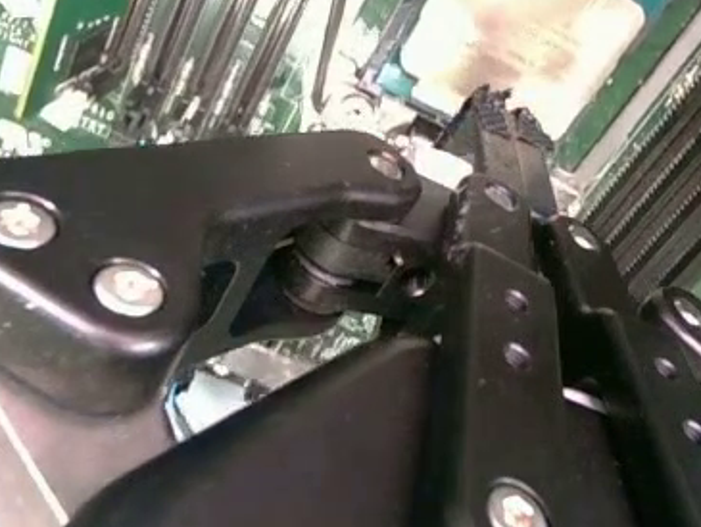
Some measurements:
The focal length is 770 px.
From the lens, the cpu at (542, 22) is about 15.5 centimeters away.
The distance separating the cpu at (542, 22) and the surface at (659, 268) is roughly 8.1 centimeters.
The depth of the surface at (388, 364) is 8.2 centimeters.
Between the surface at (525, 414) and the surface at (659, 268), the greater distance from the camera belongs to the surface at (659, 268).
